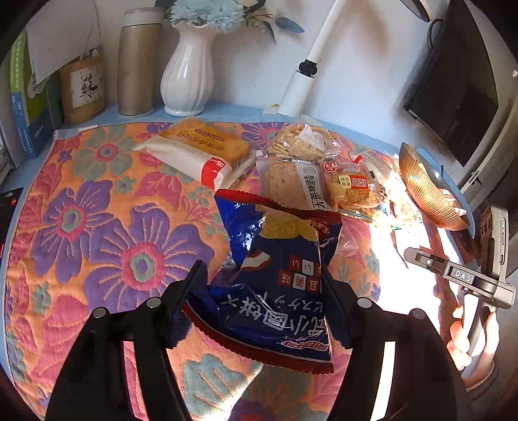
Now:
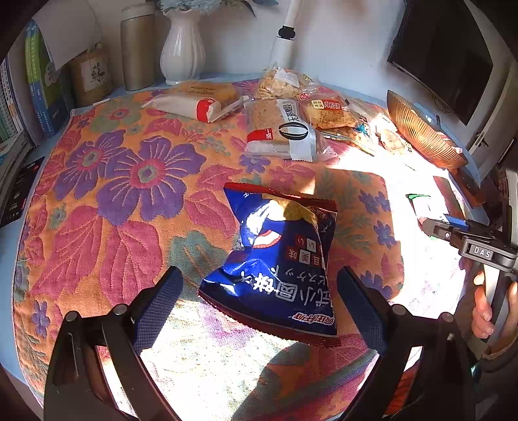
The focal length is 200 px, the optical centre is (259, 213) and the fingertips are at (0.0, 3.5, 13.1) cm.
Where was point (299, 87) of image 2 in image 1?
[323, 150]
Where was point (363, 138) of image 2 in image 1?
[380, 215]
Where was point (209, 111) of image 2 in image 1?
[218, 178]
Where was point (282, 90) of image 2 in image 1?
[303, 152]
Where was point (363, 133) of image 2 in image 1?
[382, 211]
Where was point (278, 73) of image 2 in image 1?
[303, 133]
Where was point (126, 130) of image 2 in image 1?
[113, 182]
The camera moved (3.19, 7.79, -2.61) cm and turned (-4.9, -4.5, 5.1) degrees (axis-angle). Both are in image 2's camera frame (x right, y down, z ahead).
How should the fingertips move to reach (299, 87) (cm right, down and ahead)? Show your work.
Same point in image 1: (323, 150)
Lens distortion: too large to triangulate
Depth ≈ 24.7 cm
Right of the camera ≈ 5.9 cm
Down from the camera ≈ -18.5 cm
Offset = (right, down, depth) - fingertips = (5.9, -18.5, 24.7) - (0.0, 3.5, 13.1) = (5.9, -22.0, 11.6) cm
Is that point where the fingertips would close? no
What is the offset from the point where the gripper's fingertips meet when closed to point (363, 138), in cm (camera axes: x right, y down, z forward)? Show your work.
Same point in image 1: (380, 215)
Lens distortion: too large to triangulate
Depth ≈ 24.6 cm
Right of the camera ≈ 15.0 cm
Down from the camera ≈ -10.8 cm
Offset = (right, down, depth) - fingertips = (15.0, -10.8, 24.6) - (0.0, 3.5, 13.1) = (15.0, -14.3, 11.5) cm
Is that point where the fingertips would close? no
